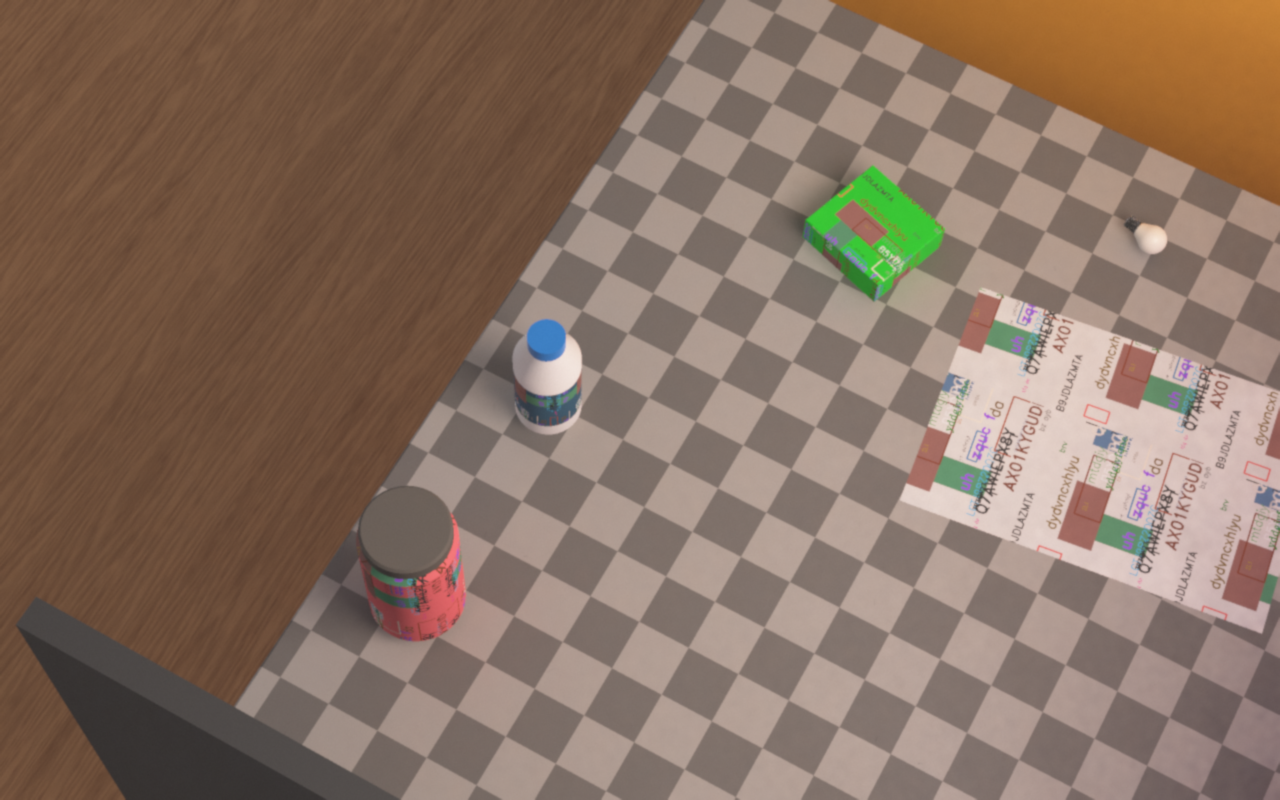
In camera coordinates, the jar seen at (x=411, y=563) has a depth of 161 cm.
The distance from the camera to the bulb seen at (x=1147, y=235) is 188 cm.
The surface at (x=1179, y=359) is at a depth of 186 cm.
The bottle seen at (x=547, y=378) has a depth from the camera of 173 cm.
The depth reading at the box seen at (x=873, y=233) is 187 cm.
